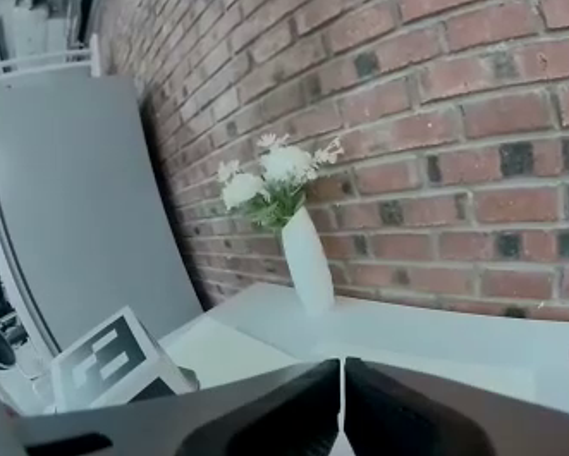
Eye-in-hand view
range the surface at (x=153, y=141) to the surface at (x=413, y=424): 44.3 inches
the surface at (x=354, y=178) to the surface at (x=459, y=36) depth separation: 7.2 inches
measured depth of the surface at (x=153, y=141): 38.0 inches
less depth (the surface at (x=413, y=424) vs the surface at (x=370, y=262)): The surface at (x=413, y=424)
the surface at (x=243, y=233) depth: 27.9 inches
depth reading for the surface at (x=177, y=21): 25.2 inches
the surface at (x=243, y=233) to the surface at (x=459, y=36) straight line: 24.7 inches
